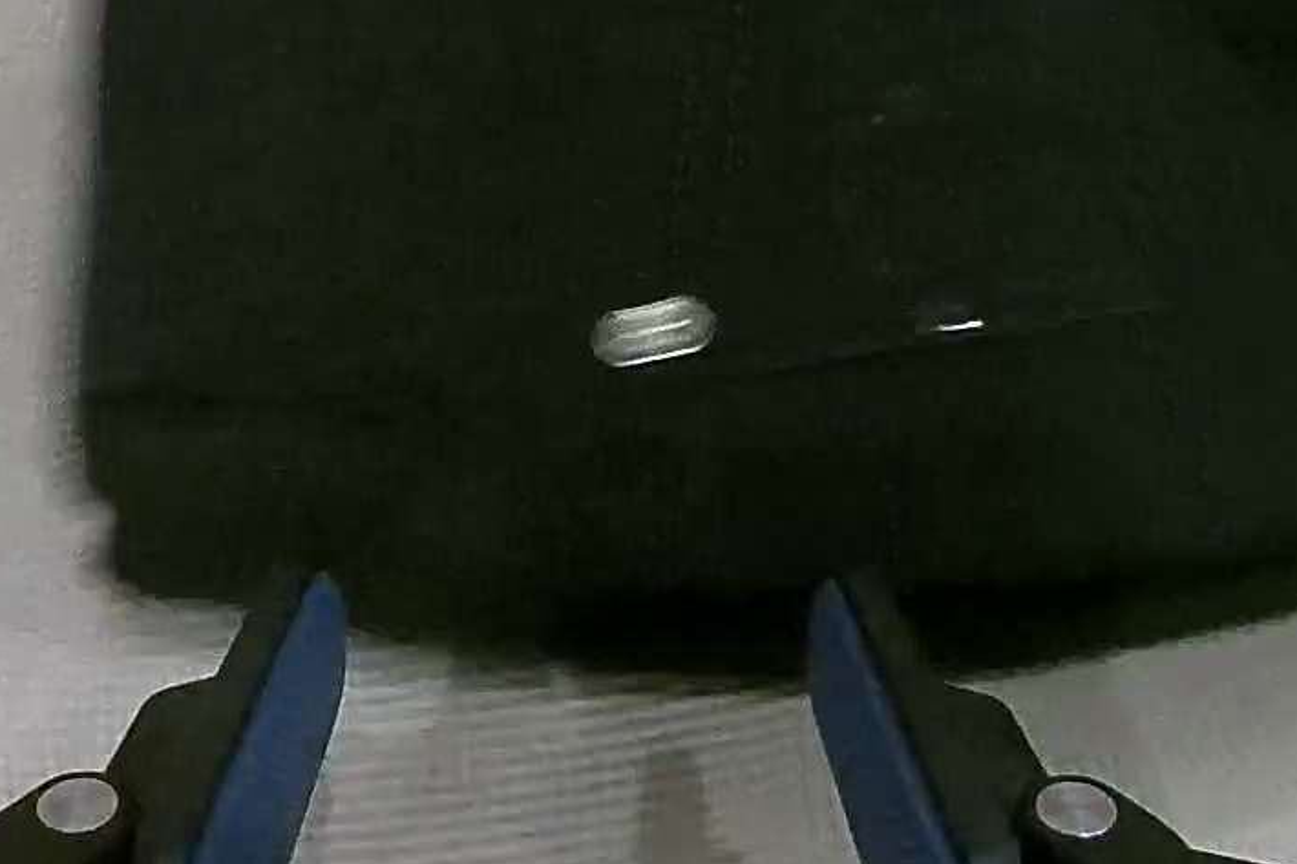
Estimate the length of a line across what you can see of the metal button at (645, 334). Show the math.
Actual size ≈ 2.0 cm
Opposite edges: (590, 347), (715, 318)
Apparent size = sqrt((715 - 590)^2 + (347 - 318)^2) = 128 px
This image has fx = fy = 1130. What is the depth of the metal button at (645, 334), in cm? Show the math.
Distance = focal length * actual size / apparent size = 1130 * 2.0 / 128 = 17.7 cm
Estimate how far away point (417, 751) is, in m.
0.181
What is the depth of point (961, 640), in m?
0.181
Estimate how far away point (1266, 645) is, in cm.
18.2
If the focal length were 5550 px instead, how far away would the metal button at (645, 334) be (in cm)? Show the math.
Distance = focal length * actual size / apparent size = 5550 * 2.0 / 128 = 86.7 cm
